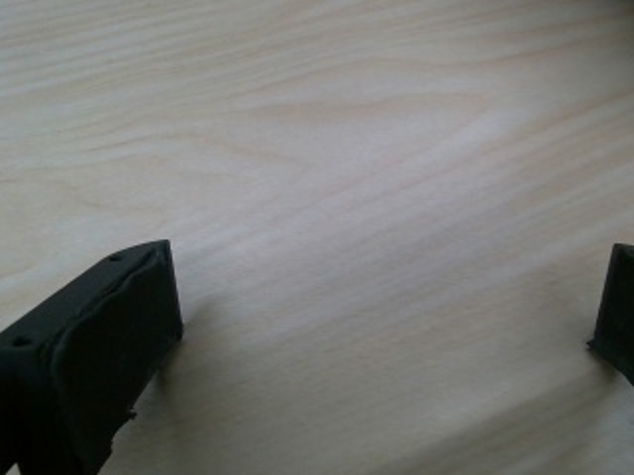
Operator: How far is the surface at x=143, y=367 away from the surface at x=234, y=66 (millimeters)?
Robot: I'd say 96 millimeters.
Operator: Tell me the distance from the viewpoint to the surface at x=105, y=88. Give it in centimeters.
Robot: Approximately 13.5 centimeters.
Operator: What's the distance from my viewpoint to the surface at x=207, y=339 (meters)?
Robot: Approximately 0.100 meters.
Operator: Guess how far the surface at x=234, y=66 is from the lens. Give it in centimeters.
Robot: Approximately 13.5 centimeters.
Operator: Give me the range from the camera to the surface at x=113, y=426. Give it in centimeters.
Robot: I'd estimate 6.8 centimeters.
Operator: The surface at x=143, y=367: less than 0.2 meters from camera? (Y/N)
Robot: Y
